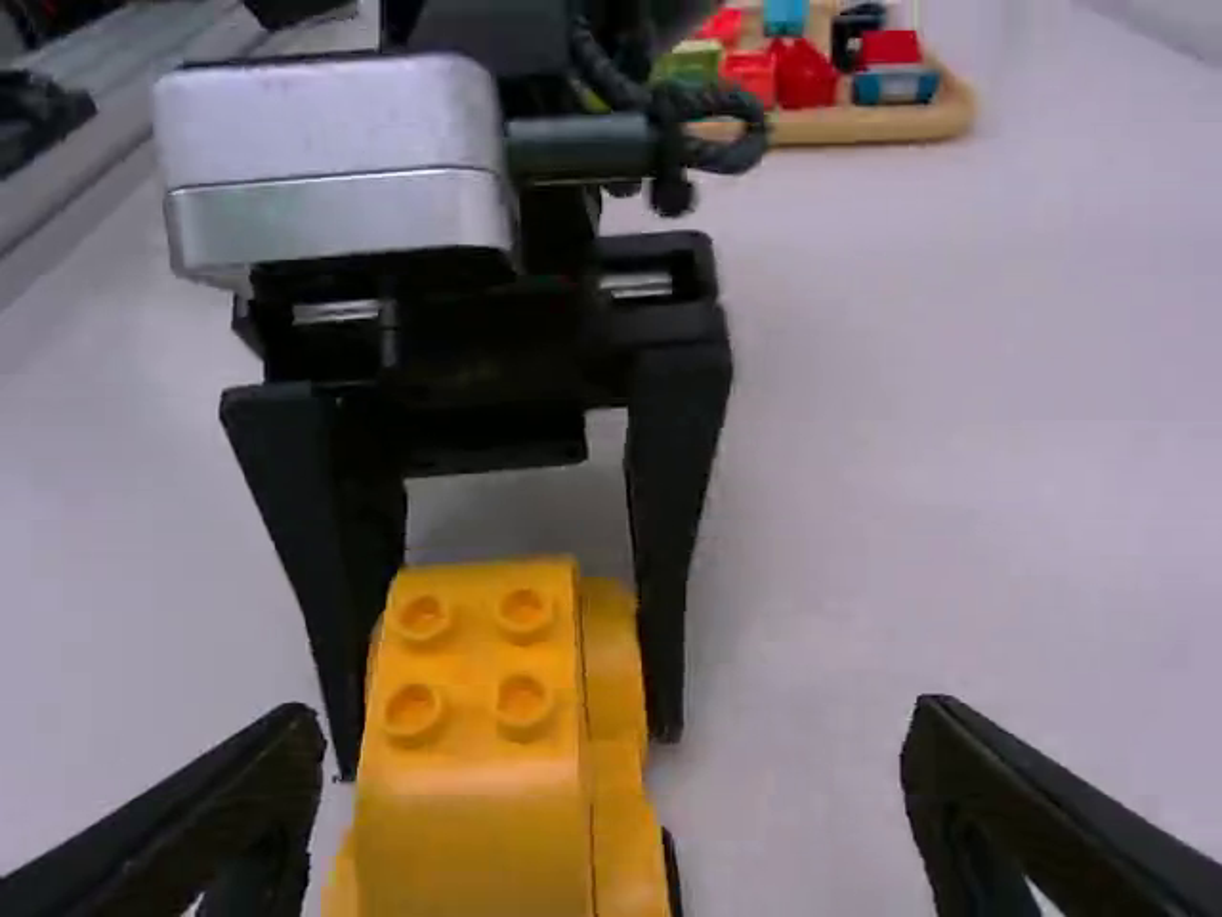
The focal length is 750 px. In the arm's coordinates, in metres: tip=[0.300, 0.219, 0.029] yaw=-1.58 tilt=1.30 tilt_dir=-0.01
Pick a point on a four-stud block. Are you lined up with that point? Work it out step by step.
Four-stud block: pixel (487, 669)
Spot straight below the gripper: (627, 858)
Error right in the picture ≈ -0.021 m
Error up in the picture ≈ 0.020 m
Picture right, in the arm's axes = (cos(yaw), sin(yaw)) = (cos(-1.58), sin(-1.58)) = (-0.009, -1.000)
Picture up, in the arm's axes = (-sin(yaw), cos(yaw)) = (1.000, -0.009)
Move = error right × picture right + error up × picture up = -0.021 × (-0.009, -1.000) + 0.020 × (1.000, -0.009) = (0.020, 0.021) m
New position = tip + move = (0.300, 0.219) + (0.020, 0.021) = (0.320, 0.240) m
Distance to move = √(0.020² + 0.021²) = 0.029 m
Lined up (within 0.02 m)? 0.029 ≥ 0.02, so no
